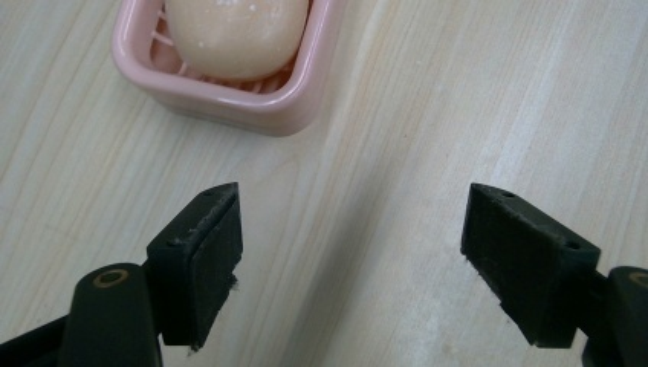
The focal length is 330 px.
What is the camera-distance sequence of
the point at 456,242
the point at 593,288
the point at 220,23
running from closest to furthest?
the point at 593,288, the point at 220,23, the point at 456,242

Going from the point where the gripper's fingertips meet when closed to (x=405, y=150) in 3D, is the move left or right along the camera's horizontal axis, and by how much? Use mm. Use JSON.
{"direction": "right", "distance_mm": 29}

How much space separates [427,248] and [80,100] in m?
0.187

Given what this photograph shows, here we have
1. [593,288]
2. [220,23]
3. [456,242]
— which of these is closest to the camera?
[593,288]

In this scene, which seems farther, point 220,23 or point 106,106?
point 106,106

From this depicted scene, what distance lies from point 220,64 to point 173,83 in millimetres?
21

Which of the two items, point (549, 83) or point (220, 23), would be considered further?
point (549, 83)

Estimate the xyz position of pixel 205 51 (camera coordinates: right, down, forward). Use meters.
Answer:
(-0.045, -0.050, 0.124)

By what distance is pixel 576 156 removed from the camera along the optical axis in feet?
0.510

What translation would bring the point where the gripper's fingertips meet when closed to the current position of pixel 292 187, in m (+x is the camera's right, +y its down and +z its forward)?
(-0.025, -0.006, 0.045)

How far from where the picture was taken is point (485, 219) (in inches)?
3.51

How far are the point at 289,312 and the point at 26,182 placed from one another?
0.480 feet

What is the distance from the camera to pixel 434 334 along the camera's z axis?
15.1 cm

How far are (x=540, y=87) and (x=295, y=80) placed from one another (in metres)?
0.120

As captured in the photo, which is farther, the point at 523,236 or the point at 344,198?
the point at 344,198

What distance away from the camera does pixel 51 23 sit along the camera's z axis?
0.563ft

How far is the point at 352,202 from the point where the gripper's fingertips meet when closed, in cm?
4.4

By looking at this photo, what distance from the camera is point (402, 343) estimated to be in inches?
5.93

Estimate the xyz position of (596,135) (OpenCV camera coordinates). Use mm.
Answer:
(129, -23, 156)

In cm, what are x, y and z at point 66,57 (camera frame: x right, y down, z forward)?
(-13.3, -6.5, 17.0)

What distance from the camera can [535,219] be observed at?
76 millimetres

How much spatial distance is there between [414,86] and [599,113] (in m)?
0.089

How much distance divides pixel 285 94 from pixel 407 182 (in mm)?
71

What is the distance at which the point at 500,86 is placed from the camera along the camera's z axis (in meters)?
0.160

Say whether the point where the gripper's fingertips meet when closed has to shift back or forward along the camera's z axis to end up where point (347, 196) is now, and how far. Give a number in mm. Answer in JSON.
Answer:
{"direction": "forward", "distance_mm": 44}

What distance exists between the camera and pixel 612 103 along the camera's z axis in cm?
15.7

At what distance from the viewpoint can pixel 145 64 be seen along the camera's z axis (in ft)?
0.445
